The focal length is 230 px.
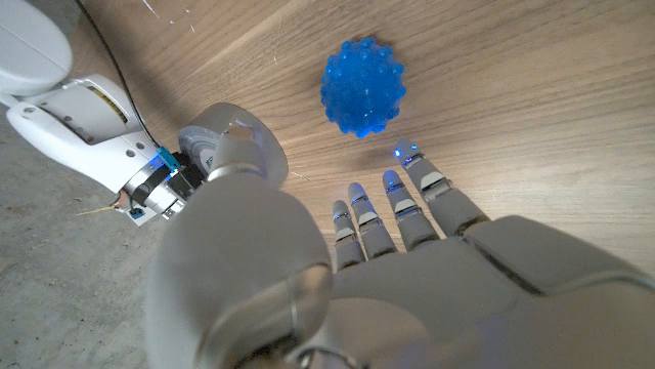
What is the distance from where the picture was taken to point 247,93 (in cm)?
21.8

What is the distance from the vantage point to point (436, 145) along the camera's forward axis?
194 millimetres

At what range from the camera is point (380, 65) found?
150 mm

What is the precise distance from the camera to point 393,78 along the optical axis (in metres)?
0.154

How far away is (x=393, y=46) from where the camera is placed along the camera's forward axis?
0.157 m

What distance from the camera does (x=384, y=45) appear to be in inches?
6.16
